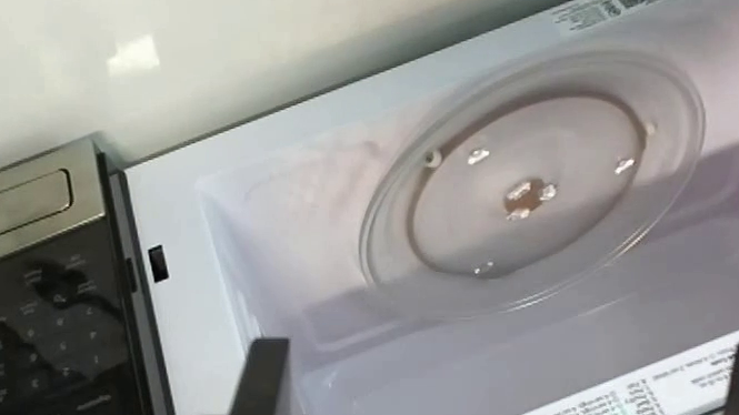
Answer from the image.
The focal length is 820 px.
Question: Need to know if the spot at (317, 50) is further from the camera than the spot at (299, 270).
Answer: no

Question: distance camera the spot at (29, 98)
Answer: 0.476 m

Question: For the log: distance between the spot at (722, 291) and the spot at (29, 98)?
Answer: 0.555 m

